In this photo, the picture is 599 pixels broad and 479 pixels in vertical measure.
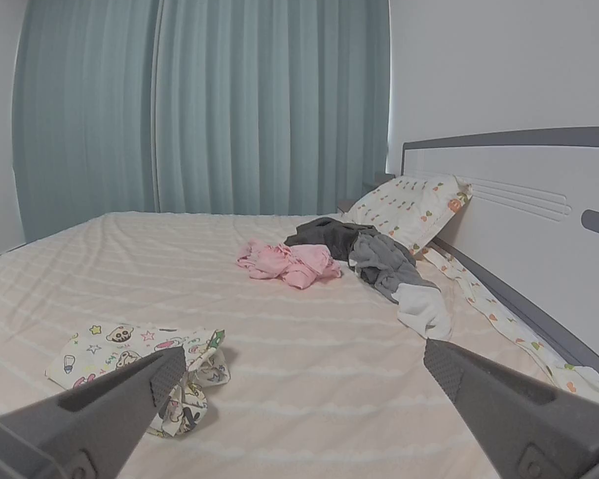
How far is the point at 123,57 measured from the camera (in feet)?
4.555

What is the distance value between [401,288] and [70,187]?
2437 mm

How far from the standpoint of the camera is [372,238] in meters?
0.804

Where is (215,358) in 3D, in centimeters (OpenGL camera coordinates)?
(-14.0, -20.2, -40.1)

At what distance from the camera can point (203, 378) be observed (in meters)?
0.367

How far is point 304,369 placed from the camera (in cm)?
41.7

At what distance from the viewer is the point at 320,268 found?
706 millimetres

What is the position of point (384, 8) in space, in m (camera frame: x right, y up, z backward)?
(0.634, 1.693, -1.401)

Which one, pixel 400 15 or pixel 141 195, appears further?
pixel 141 195

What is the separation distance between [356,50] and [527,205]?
1615 mm

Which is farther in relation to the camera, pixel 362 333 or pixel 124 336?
pixel 362 333

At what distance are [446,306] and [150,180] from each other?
193.4 cm

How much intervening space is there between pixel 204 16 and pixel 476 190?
1.995m

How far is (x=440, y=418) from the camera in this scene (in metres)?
0.302

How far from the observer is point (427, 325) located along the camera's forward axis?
1.653ft

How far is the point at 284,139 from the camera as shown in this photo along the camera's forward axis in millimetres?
1661

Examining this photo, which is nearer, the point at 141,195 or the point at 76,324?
the point at 76,324

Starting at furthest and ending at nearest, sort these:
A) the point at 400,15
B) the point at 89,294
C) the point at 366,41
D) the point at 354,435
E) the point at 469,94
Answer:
1. the point at 366,41
2. the point at 400,15
3. the point at 469,94
4. the point at 89,294
5. the point at 354,435

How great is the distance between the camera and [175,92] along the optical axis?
150.9 cm

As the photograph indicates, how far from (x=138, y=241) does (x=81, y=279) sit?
39.1 cm

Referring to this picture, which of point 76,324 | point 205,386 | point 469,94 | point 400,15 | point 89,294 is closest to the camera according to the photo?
point 205,386

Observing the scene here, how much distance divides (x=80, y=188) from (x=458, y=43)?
103.33 inches

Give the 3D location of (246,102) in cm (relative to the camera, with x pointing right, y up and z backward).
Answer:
(-36.0, 92.5, -157.8)
